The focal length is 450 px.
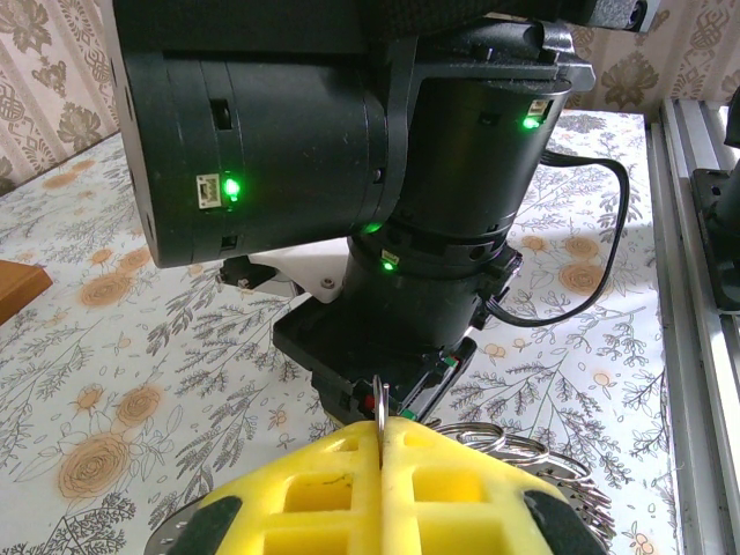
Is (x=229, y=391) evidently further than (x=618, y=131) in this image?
No

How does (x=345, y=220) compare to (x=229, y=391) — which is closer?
(x=345, y=220)

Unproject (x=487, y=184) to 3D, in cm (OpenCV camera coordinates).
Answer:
(3.3, -2.7, 13.0)

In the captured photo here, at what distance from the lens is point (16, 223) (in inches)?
19.12

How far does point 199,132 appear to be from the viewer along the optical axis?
0.277 ft

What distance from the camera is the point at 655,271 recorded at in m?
0.352

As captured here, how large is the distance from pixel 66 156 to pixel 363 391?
654 millimetres

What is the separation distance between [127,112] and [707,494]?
0.972 ft

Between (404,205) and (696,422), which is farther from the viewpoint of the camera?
(696,422)

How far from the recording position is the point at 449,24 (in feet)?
0.318

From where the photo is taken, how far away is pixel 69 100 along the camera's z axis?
608mm

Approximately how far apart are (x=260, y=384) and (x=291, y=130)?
0.238 m

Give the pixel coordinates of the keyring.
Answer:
(378, 399)

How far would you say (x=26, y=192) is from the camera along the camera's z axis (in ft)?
1.779

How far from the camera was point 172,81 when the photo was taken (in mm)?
81

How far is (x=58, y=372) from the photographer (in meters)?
0.321

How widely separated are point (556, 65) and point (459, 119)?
3.6 cm

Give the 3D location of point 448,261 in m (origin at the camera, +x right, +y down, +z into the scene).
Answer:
(0.024, -0.005, 0.147)
